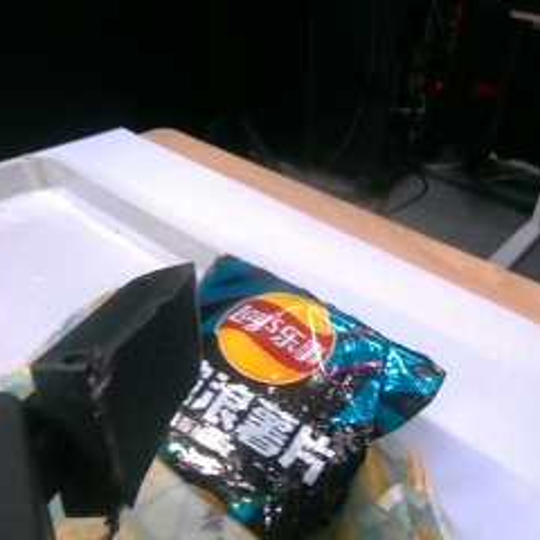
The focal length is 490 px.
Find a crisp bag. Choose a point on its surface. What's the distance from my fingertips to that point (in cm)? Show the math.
Where the fingertips would meet: at (382, 298), depth ≈ 11.2 cm
Crisp bag: at (309, 388), depth ≈ 23.8 cm
Ahead = object depth − fingertip depth = 23.8 − 11.2 = 12.6 cm
Right of the fingertips ≈ -2.5 cm
Down from the fingertips ≈ 5.1 cm
Total distance = √(ahead² + right² + down²) = √(12.6² + (-2.5)² + 5.1²) = 13.8 cm
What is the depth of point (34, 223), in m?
0.484
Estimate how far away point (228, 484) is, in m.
0.205
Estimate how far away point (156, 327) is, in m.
0.078
